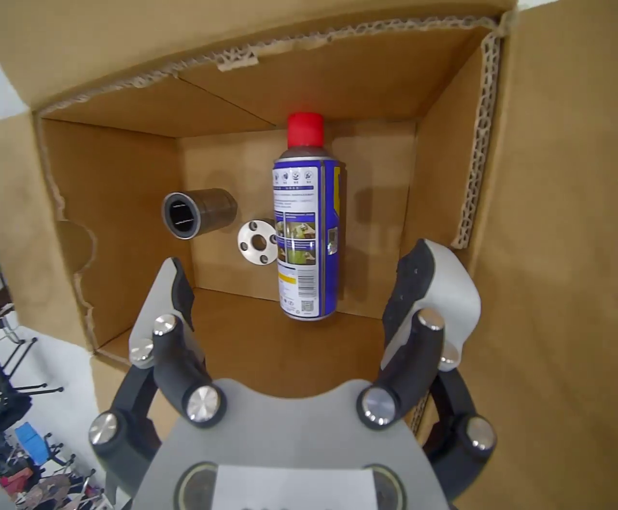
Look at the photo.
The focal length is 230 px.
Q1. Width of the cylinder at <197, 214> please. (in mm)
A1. 47 mm wide.

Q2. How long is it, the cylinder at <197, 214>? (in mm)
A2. I'd guess 83 mm.

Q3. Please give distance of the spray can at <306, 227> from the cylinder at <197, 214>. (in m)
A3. roughly 0.113 m

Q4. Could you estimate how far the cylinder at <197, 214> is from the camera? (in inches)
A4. It's about 9.1 in away.

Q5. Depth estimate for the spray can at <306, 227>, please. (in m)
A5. 0.203 m.

